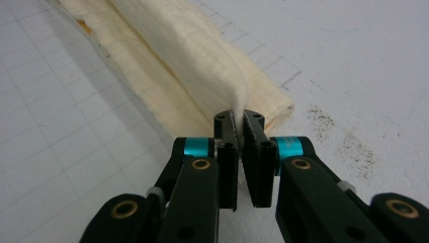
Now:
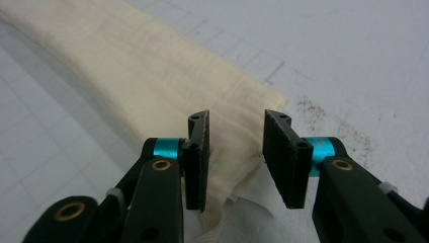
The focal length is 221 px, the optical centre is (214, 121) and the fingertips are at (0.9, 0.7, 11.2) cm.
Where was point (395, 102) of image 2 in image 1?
[400, 123]
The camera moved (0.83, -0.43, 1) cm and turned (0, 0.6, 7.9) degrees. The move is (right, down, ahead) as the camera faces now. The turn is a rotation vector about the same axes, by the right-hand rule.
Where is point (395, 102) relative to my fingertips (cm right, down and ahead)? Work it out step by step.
In image 1: (400, 123)
Lens distortion: small
Without the rotation = (400, 123) rotated by (0, -0.6, -7.9) degrees = (395, 98)
Shift in y = 98 - 102 = -4 px, too small to triangulate
Estimated depth: about 14.0 cm
Right of the camera = (x - centre x) * depth / focal length = (395 - 214) * 14.0 / 221 = 11.5 cm
Down from the camera = (y - centre y) * depth / focal length = (102 - 121) * 14.0 / 221 = -1.2 cm
From the fingertips = (right, down, depth) - fingertips = (11.5, -1.2, 14.0) - (0.9, 0.7, 11.2) = (10.6, -1.9, 2.8) cm
Between the fingers? no
